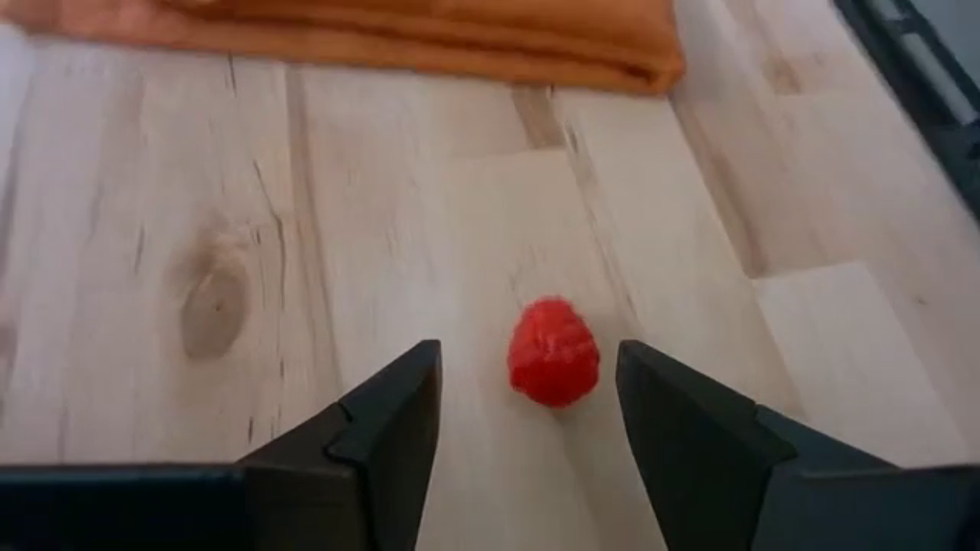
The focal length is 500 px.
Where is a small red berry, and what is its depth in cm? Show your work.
Location: (553, 354)
Edges: (553, 297), (553, 406)
Apparent span = 406 - 297 = 109 px
Physical span ≈ 2.8 cm
Depth = focal length * physical span / apparent span = 500 * 2.8 / 109 = 12.8 cm
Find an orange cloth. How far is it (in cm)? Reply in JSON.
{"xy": [587, 43], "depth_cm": 17.3}
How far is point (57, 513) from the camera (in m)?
0.035
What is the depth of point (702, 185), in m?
0.165
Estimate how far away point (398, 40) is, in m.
0.174
